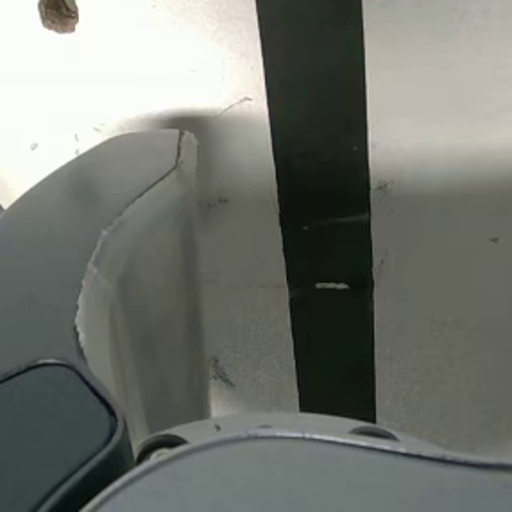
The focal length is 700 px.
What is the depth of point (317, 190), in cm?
15.4
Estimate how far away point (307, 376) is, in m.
0.18
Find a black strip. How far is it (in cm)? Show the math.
Pixel: (323, 169)
Edges: (276, 173), (367, 169)
Size in pixels = √((367 − 276)² + (173 − 169)²) = 91 px
Actual size ≈ 1.9 cm
Distance = focal length × actual size / size in pixels = 700 × 1.9 / 91 = 14.6 cm
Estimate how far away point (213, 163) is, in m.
0.15
